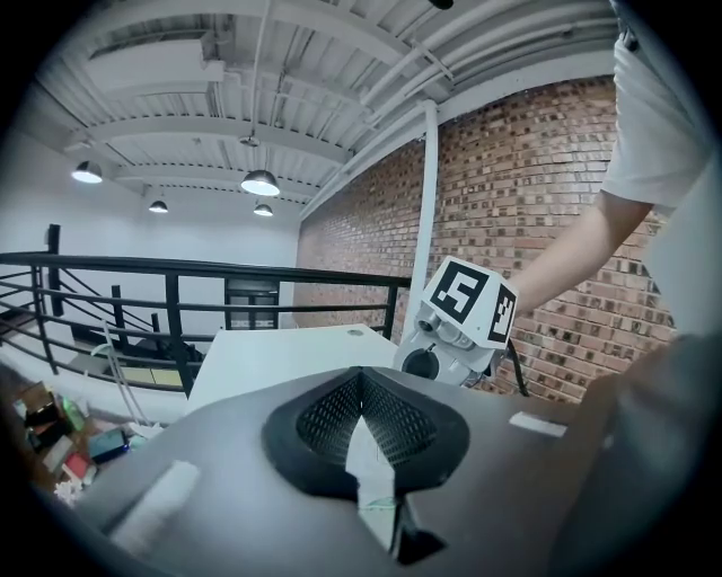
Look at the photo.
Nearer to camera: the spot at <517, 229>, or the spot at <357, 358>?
The spot at <357, 358>
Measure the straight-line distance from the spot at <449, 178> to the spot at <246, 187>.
Roughly 92.1 inches
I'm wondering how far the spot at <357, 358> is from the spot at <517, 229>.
Roughly 41.7 inches
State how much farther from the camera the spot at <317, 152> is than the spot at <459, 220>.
Roughly 47.0 inches
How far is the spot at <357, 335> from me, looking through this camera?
Roughly 26.4 inches
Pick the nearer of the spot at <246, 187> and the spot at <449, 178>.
The spot at <449, 178>
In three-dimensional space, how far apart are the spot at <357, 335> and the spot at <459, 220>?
Roughly 40.5 inches
